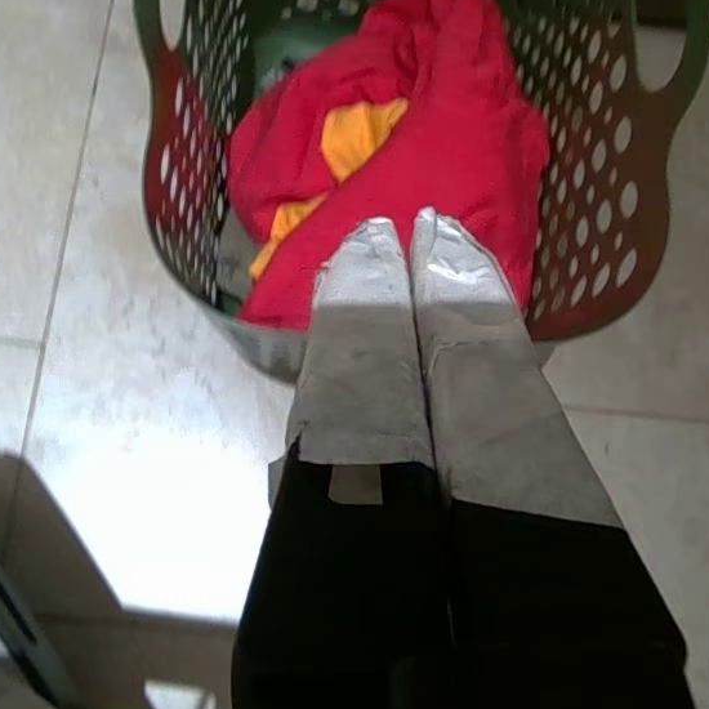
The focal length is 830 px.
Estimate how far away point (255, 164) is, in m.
0.658
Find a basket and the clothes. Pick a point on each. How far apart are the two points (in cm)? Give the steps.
Basket: at (618, 143), depth ≈ 49.7 cm
Clothes: at (450, 119), depth ≈ 58.3 cm
Gap across the image ≈ 9.4 cm
Depth gap = 58.3 − 49.7 = 8.6 cm
Distance = √(gap across the image² + depth gap²) = √(9.4² + 8.6²) = 12.7 cm
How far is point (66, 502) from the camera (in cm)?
66.8
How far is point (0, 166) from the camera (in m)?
0.747
